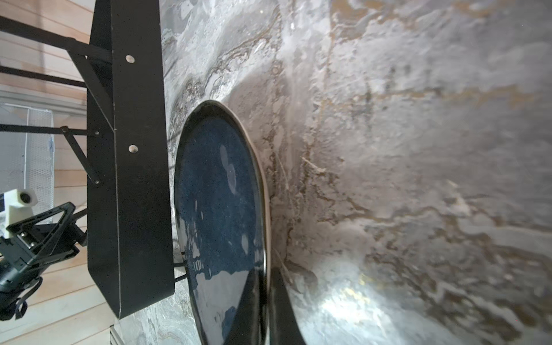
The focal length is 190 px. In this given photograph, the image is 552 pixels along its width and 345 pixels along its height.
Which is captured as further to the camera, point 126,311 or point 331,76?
point 126,311

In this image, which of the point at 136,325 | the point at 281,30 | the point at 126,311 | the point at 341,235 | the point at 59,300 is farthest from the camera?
the point at 59,300

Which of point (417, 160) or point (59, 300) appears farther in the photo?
point (59, 300)

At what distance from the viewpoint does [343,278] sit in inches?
4.12

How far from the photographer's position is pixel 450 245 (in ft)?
0.249

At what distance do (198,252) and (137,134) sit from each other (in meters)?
0.136

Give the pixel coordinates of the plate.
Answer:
[217, 185]

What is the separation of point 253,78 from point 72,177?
2.794 feet

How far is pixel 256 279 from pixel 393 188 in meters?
0.072

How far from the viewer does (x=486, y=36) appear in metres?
0.069

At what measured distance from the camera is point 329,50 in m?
0.110

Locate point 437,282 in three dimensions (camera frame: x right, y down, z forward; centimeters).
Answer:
(7.1, 4.3, 7.8)

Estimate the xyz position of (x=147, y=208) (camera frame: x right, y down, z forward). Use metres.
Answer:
(-0.124, 0.039, 0.208)

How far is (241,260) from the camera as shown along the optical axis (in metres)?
0.125

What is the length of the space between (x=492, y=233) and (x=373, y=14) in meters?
0.099

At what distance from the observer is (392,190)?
0.089 meters

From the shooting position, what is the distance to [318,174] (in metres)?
0.115

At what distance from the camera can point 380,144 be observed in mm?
92
